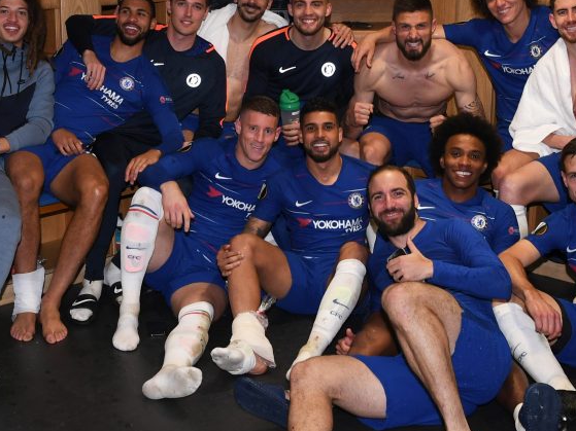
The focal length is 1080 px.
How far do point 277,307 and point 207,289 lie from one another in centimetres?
39

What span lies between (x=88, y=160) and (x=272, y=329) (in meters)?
0.98

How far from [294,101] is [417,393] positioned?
1.87 metres

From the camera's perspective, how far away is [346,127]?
474 centimetres

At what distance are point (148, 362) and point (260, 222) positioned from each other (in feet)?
2.13

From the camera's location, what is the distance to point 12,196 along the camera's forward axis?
13.3ft

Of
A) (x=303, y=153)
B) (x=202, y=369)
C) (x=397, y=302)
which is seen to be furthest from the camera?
(x=303, y=153)

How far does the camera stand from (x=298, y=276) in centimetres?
400

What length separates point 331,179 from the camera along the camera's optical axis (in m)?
4.02

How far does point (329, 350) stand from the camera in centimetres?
399

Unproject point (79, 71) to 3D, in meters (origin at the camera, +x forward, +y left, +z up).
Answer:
(4.56, 0.86, 0.60)

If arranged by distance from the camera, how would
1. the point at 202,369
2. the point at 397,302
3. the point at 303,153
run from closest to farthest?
1. the point at 397,302
2. the point at 202,369
3. the point at 303,153

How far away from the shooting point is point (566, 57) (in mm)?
4382

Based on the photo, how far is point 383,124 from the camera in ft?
15.7

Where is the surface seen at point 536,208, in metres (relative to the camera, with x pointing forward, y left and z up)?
(4.88, -1.13, 0.03)

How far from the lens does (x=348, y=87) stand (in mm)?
4790

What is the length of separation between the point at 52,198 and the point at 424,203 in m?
1.53

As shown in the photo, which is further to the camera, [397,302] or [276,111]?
[276,111]

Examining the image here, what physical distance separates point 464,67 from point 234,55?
3.38 ft

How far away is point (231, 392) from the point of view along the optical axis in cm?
361

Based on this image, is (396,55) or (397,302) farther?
(396,55)

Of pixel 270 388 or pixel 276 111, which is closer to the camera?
pixel 270 388

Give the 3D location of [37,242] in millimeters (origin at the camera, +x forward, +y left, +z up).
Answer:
(4152, 942, -101)
